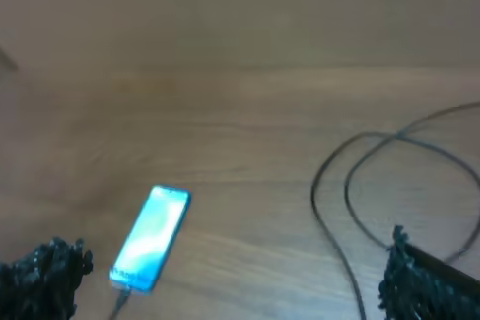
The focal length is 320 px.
Along where the gripper points, the separation between its tips and the phone is 11.2 in.
In the plane at right angles to the fingers, the tool must move to align with the phone by 5.6 in to the left and 11.3 in down.
